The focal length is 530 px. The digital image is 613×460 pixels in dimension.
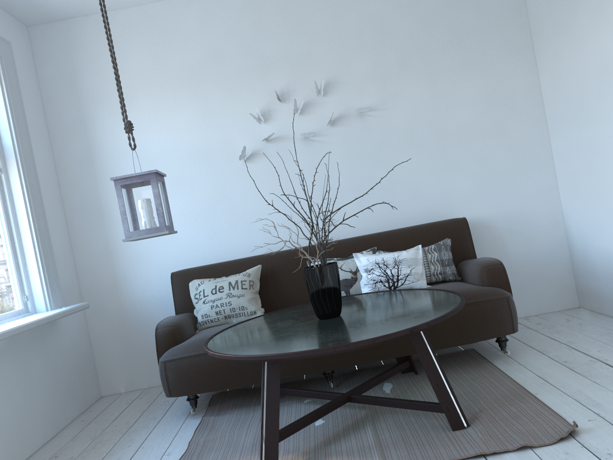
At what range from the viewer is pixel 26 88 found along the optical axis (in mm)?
3735

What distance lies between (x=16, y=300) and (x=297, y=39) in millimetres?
2614

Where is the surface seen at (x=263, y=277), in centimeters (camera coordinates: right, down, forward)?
(-30, 26, 371)

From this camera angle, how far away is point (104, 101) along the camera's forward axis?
155 inches

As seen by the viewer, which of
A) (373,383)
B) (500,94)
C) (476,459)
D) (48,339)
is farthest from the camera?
(500,94)

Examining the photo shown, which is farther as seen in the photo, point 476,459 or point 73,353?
point 73,353

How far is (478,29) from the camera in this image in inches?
154

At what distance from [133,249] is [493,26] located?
3.15 meters

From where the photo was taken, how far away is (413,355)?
3530 millimetres

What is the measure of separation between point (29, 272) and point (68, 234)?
0.66 m

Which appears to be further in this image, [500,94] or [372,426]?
[500,94]

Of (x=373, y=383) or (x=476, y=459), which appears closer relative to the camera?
(x=476, y=459)

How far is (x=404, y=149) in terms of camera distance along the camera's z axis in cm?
395

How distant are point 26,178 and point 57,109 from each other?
81cm

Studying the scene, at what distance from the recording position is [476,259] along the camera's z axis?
139 inches

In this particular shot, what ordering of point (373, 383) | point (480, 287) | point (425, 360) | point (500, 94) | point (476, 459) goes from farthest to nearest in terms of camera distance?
point (500, 94), point (480, 287), point (373, 383), point (425, 360), point (476, 459)

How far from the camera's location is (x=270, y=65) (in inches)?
155

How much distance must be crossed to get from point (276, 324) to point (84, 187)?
2.08 metres

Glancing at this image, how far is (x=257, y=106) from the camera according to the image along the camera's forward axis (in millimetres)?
3943

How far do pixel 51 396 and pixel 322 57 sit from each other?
295cm

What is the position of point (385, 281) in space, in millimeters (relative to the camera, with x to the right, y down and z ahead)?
(500, 267, 3373)

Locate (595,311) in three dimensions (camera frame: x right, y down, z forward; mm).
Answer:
(2044, 505, 3755)

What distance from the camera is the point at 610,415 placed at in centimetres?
213
